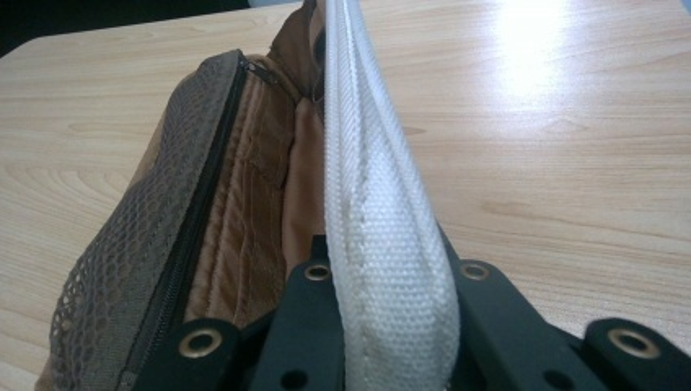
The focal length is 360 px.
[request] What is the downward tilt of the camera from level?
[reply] 48 degrees
